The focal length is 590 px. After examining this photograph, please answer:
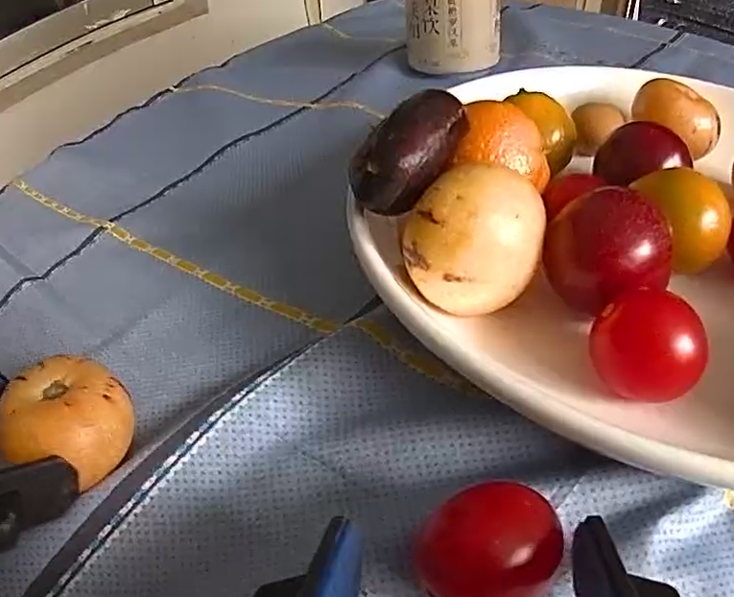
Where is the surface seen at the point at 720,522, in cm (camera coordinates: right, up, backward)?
(9.0, -5.6, -12.3)

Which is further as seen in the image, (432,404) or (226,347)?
(226,347)

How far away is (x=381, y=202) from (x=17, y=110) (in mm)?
1076

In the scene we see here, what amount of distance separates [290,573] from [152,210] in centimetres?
21.5

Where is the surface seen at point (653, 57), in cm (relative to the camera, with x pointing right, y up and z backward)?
(22.8, 21.2, -42.3)

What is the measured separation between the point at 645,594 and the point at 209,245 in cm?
22.3

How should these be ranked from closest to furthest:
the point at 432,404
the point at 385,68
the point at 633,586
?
the point at 633,586, the point at 432,404, the point at 385,68

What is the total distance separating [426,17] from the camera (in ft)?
1.192

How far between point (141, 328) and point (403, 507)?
0.129 meters

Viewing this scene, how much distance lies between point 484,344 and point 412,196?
47 millimetres

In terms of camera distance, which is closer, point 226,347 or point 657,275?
point 657,275

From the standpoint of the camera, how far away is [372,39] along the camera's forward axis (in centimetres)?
48.3

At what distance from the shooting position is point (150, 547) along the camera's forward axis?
0.143 metres

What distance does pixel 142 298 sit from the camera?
23.2 centimetres

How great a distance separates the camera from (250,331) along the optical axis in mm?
205

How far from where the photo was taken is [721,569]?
11.3cm

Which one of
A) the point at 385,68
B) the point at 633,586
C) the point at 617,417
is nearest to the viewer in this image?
the point at 633,586

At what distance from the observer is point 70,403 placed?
0.149 meters

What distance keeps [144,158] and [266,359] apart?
0.722 feet

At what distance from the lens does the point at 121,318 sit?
22.3 cm

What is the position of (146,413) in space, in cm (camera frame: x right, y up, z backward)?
(-7.3, -3.5, -18.2)

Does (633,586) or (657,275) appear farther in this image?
(657,275)

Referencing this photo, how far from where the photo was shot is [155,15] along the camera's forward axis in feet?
3.829
